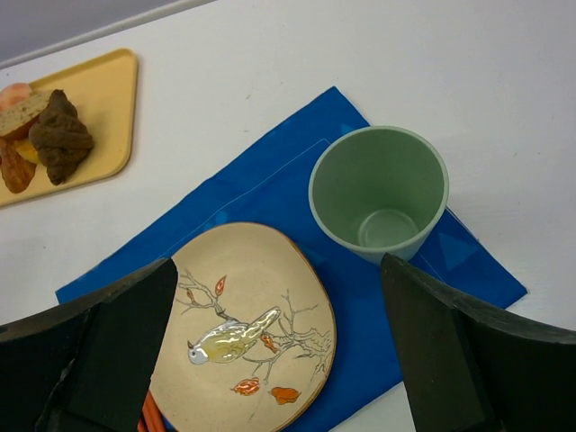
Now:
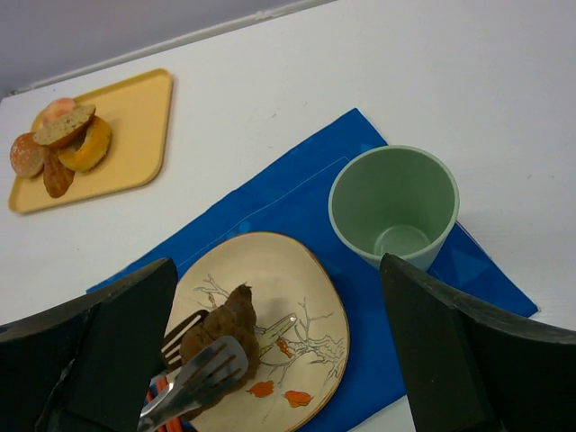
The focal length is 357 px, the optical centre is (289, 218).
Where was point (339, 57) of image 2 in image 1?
[315, 31]
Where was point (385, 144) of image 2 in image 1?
[367, 124]
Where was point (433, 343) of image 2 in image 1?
on the gripper
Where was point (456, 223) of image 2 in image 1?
[445, 208]
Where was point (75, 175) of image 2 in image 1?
[36, 168]
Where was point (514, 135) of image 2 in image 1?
[499, 111]
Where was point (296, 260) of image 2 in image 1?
[277, 251]
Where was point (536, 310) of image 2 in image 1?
[526, 292]
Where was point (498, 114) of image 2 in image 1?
[482, 89]
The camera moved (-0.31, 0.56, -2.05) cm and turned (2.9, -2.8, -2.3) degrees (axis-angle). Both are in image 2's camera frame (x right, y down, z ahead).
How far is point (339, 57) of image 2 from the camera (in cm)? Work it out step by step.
In image 1: (315, 31)
Lens distortion: small
Corrected for the turn = (315, 31) rotated by (-2.9, 2.8, 2.3) degrees = (339, 54)
Disparity in y = 54 − 57 = -3 px, too small to triangulate
Depth ≈ 48.1 cm
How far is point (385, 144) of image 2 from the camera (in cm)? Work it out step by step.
In image 1: (367, 124)
Lens distortion: small
Corrected for the turn = (367, 124) rotated by (-2.9, 2.8, 2.3) degrees = (388, 146)
Disparity in x = 388 − 385 = 3 px, too small to triangulate
Depth ≈ 39.7 cm
